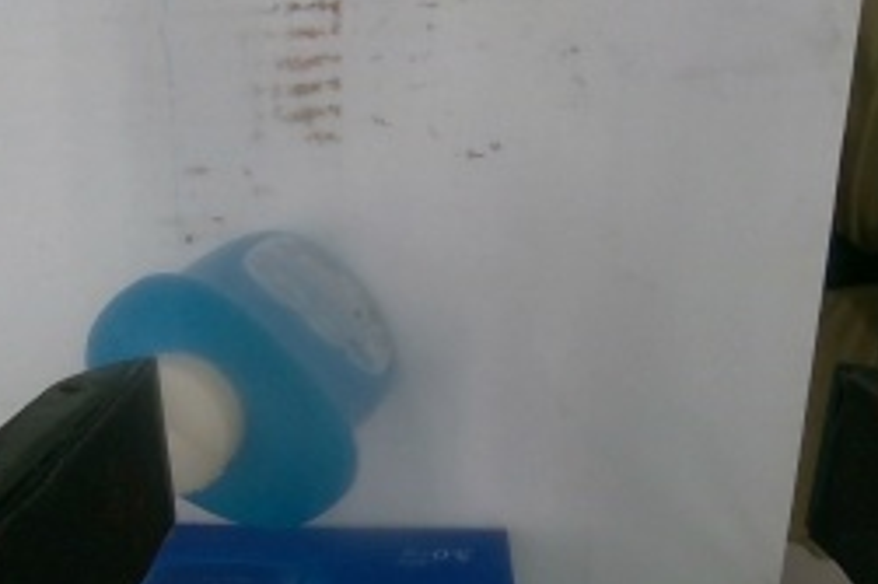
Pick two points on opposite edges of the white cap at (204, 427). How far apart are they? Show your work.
True span ~ 3.0 cm
Opposite edges: (195, 357), (212, 482)
Span in the image = sqrt((212 - 195)**2 + (482 - 357)**2) = 126 px
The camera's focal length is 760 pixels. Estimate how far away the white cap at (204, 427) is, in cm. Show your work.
Depth = focal length * true span / span in the image = 760 * 3.0 / 126 = 18.1 cm
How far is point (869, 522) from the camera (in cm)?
8.7
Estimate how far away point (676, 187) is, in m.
0.340
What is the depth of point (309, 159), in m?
0.347
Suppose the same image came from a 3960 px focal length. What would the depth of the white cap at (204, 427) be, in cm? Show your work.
Depth = focal length * true span / span in the image = 3960 * 3.0 / 126 = 94.3 cm
